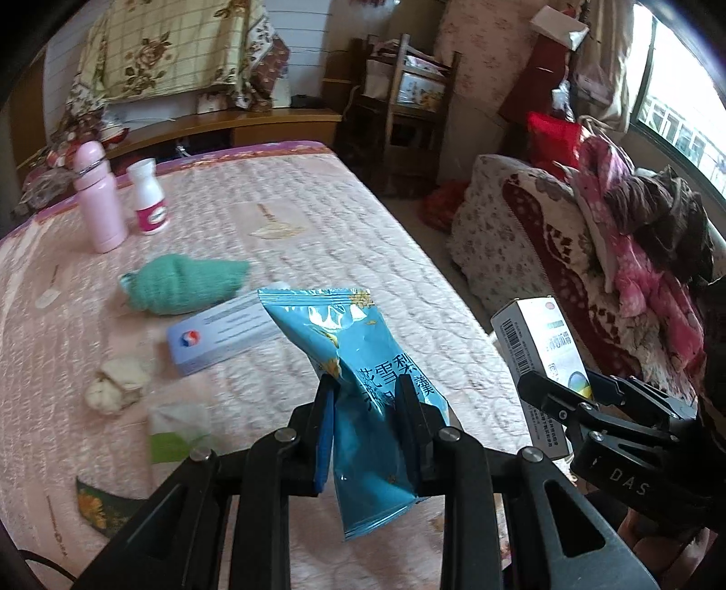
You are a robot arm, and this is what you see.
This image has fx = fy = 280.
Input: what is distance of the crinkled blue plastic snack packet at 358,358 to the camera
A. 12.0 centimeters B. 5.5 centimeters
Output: A.
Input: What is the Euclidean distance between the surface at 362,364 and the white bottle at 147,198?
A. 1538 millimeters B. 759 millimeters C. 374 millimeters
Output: C.
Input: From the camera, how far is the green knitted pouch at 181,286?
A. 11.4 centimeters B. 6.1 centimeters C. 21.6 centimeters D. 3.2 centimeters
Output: C.
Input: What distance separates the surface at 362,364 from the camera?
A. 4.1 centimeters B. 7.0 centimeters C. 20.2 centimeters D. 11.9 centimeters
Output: D.
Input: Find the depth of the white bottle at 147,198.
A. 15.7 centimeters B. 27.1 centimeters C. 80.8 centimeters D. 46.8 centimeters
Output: B.
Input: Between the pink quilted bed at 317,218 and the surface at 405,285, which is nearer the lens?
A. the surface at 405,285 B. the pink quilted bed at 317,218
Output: A.
